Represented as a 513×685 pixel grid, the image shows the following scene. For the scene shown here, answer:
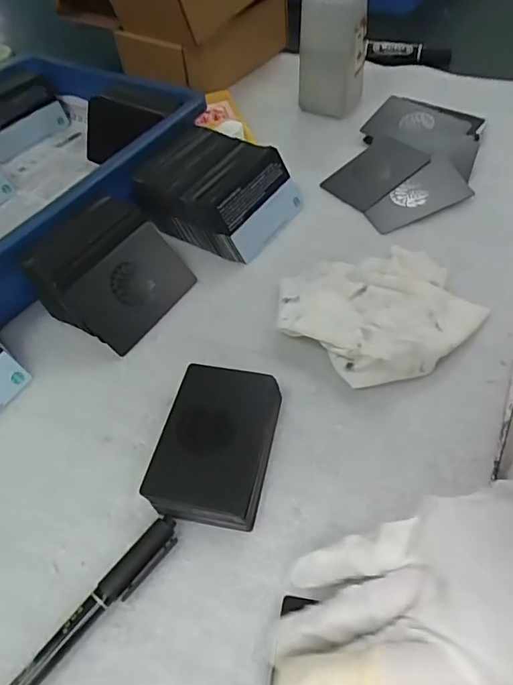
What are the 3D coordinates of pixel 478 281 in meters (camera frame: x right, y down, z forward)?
(0.157, -0.043, 0.361)

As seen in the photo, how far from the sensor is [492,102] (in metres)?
0.486

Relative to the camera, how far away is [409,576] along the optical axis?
0.738 feet

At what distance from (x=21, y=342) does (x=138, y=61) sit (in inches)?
13.91

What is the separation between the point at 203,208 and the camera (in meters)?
0.371

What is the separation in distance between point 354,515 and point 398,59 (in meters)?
0.516

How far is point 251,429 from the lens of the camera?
28.5cm

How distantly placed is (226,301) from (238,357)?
51 mm

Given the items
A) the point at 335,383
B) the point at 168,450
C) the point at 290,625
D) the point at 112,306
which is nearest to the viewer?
the point at 290,625

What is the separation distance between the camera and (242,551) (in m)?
0.262

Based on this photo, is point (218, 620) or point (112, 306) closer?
point (218, 620)

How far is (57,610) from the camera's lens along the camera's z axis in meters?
0.248

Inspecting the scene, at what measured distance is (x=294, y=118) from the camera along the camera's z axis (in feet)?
1.736

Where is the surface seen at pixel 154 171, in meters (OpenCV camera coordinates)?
(-0.077, -0.129, 0.386)

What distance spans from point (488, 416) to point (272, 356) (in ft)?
0.446

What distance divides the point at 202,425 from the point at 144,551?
0.070 metres

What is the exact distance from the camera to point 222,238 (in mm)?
385

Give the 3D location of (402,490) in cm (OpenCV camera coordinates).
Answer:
(7.8, 7.9, 27.3)

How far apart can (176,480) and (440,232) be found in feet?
0.910

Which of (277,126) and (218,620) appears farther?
(277,126)

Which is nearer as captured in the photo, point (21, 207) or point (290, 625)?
point (290, 625)

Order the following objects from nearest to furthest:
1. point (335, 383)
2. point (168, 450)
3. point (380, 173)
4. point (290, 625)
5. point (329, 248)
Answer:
point (290, 625)
point (168, 450)
point (335, 383)
point (329, 248)
point (380, 173)

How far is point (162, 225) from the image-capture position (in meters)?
0.418
